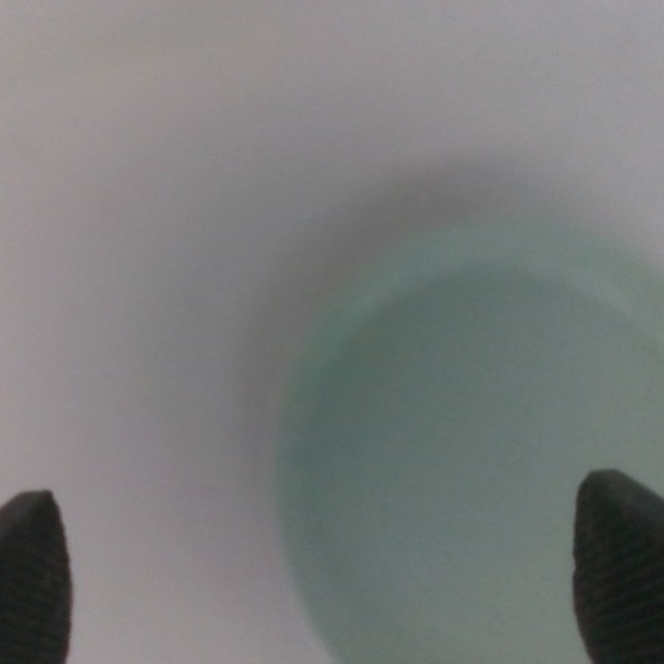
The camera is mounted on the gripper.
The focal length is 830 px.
[request] Which side of the fingers is the green bowl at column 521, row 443 on, and how far over?
[reply] Right 8.2 centimetres.
[request] Along the gripper's forward direction, how far do the fingertips have left to the green bowl?
[reply] Approximately 18.6 centimetres.
